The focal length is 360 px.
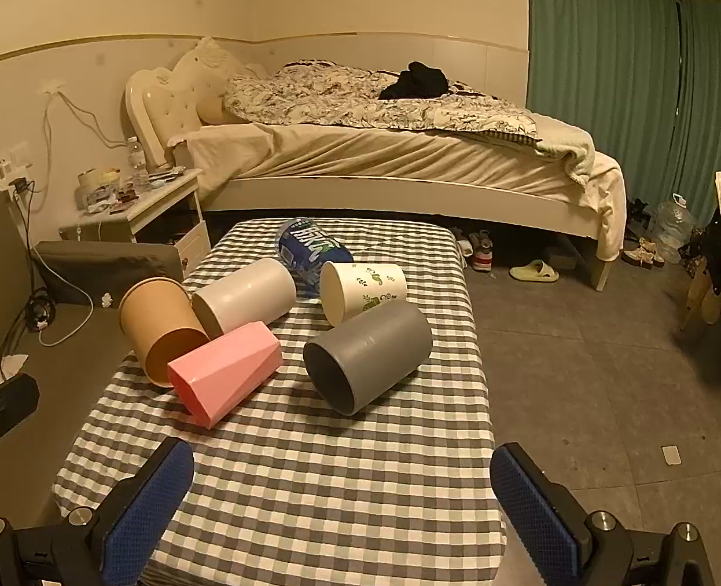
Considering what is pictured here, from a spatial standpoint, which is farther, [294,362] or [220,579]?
[294,362]

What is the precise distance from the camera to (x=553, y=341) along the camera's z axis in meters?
1.132

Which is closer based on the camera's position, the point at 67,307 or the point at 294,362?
the point at 294,362

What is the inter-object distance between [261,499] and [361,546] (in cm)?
8.3

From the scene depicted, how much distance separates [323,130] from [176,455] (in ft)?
4.516

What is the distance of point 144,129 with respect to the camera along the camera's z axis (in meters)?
1.200

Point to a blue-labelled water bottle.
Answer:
[312, 248]

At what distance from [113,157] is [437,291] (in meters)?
1.466

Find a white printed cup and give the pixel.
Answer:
(364, 292)

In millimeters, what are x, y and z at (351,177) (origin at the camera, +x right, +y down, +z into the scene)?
(-31, -441, 1314)

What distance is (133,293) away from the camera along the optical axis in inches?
12.39

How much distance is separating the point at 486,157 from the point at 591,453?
1.055 m

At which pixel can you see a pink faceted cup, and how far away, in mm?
[223, 373], 269 mm

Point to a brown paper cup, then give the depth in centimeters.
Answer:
(157, 329), 28.4 centimeters

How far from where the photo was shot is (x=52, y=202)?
88.9 centimetres

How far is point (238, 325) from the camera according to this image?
0.337 metres

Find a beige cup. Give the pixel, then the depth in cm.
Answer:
(246, 296), 34.8 cm

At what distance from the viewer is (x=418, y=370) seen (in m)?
0.340

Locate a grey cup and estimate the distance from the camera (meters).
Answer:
(367,355), 0.274 meters

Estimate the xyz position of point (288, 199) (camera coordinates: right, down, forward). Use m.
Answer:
(-0.281, -0.377, 1.374)

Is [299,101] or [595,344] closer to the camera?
[595,344]

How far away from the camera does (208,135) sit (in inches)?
52.00

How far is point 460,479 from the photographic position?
24.3 centimetres
